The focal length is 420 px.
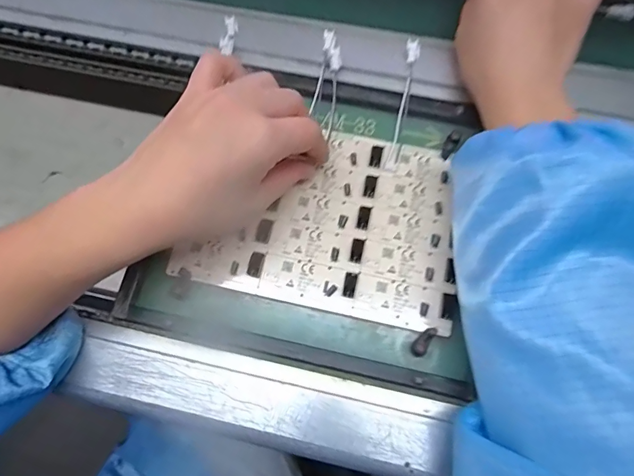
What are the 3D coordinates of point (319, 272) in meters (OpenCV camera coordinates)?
(0.002, 0.024, 0.288)

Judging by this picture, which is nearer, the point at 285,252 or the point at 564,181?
the point at 564,181

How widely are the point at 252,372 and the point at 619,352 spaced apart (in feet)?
0.64

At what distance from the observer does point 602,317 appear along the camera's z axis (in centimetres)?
19.9

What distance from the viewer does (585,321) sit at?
0.654 ft

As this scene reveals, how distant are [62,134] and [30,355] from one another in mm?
272

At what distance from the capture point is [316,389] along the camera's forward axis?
26.2 centimetres

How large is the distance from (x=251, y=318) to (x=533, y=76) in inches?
9.23

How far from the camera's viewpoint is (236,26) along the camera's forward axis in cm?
32.8

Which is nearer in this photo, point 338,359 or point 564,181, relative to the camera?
point 564,181

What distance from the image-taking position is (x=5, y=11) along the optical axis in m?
0.34

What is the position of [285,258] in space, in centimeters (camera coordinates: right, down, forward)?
(-2.2, 1.4, 29.0)

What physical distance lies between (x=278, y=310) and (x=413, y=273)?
3.68 inches

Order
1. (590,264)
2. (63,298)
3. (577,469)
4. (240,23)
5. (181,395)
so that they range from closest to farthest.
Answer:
(577,469) < (590,264) < (63,298) < (181,395) < (240,23)

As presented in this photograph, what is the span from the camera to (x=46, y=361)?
0.24 metres

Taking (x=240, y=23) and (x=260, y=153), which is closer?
(x=260, y=153)

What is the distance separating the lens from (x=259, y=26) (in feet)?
1.09

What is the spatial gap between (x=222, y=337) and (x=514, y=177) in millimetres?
195

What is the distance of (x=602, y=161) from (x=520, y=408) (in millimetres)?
124

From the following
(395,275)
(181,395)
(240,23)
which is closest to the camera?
(181,395)

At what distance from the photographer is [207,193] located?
0.725ft

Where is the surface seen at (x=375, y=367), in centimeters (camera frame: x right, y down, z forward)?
(3.7, 8.1, 26.5)

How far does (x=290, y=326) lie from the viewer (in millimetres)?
276
